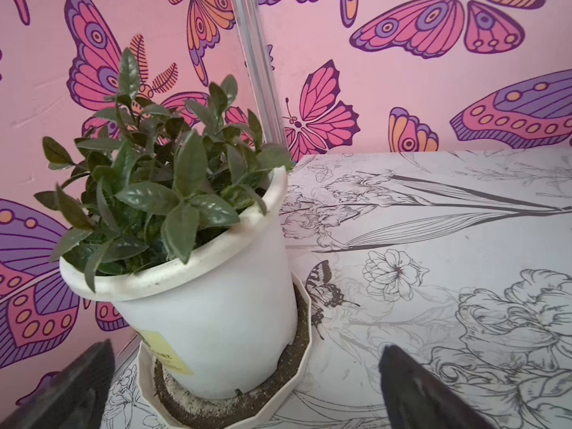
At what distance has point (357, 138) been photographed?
51.7 cm

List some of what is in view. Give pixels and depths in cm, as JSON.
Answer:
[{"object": "white flowerpot", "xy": [220, 316], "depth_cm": 16.3}]

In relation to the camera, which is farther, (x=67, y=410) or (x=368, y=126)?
(x=368, y=126)

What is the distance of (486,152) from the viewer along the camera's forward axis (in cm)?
42.6

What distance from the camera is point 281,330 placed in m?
0.22

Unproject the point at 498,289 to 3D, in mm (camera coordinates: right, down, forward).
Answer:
(174, 58, 258)

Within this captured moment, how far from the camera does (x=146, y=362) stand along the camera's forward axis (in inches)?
9.58

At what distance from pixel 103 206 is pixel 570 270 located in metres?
0.35

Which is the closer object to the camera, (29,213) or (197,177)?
(197,177)

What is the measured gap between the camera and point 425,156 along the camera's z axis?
17.93 inches

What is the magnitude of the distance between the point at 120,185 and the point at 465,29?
0.45 m

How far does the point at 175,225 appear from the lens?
3.87 inches

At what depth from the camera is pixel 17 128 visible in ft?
0.70

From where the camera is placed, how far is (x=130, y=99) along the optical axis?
141mm

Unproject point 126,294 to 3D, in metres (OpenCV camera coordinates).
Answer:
(-0.078, 0.037, 0.125)

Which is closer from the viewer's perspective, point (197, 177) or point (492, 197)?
point (197, 177)

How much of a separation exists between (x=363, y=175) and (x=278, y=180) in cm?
30.5

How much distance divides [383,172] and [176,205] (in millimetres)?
389
